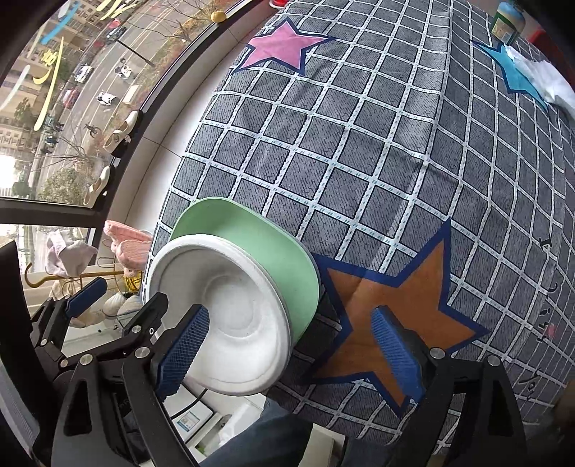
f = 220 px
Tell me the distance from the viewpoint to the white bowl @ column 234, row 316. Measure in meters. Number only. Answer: 0.183
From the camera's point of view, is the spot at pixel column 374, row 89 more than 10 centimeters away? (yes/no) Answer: yes
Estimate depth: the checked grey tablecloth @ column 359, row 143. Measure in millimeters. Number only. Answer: 176
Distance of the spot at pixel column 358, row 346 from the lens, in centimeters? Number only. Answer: 17.4
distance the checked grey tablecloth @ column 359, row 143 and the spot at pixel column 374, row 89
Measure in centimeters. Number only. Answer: 6.8
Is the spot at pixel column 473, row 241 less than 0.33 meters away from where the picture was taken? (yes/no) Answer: yes
